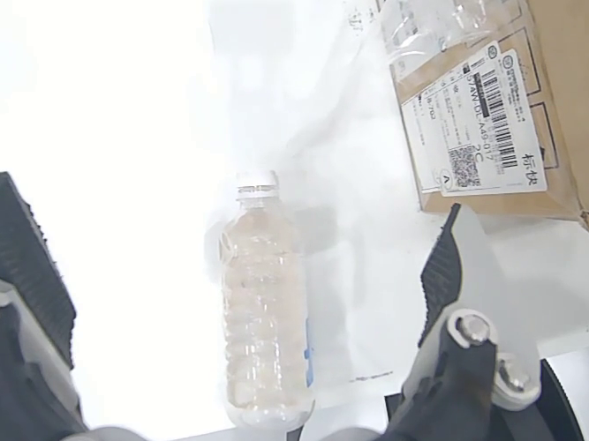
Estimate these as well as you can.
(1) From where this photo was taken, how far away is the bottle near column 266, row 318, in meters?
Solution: 0.312m
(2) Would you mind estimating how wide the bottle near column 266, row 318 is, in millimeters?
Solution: 64mm
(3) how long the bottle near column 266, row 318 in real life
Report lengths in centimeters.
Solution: 17.5cm
